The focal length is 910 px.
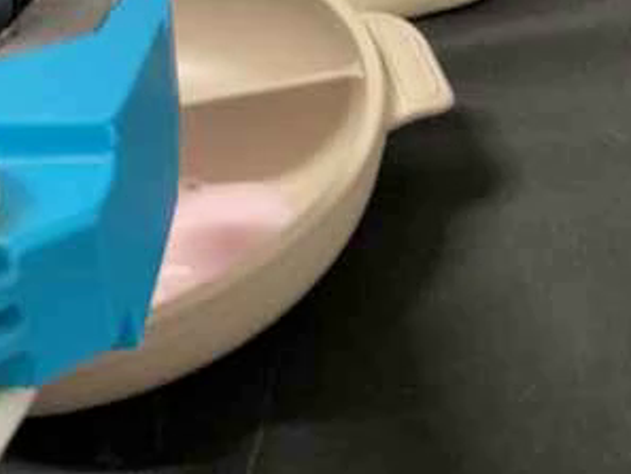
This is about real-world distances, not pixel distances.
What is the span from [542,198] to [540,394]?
6.9cm

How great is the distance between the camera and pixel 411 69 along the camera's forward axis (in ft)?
0.85

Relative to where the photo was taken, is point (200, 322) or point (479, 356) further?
point (479, 356)

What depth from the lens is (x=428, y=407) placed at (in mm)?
235

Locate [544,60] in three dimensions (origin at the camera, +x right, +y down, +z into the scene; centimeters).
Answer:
(8.2, -6.4, 31.7)

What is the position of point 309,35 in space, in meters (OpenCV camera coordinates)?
(-0.002, -0.064, 0.289)

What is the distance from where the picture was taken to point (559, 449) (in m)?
0.22

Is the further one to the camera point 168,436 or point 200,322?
point 168,436

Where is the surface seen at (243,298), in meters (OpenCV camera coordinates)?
(-0.016, 0.014, 0.212)

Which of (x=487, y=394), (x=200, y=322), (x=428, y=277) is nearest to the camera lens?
(x=200, y=322)

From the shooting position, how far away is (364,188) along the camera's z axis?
23.3cm

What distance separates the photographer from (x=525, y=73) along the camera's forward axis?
1.033 feet

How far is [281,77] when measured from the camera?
0.990ft

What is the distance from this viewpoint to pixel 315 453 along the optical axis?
0.762 ft

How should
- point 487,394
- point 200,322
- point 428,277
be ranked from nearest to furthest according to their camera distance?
1. point 200,322
2. point 487,394
3. point 428,277

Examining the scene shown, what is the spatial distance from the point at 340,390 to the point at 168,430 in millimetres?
44

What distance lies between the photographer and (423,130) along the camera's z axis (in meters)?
0.30

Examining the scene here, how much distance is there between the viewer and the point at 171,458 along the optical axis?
0.24m

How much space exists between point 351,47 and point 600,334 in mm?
109

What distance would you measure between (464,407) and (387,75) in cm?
9.5

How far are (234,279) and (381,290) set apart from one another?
0.07 m

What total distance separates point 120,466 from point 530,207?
0.435ft

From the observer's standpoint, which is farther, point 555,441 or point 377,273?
point 377,273
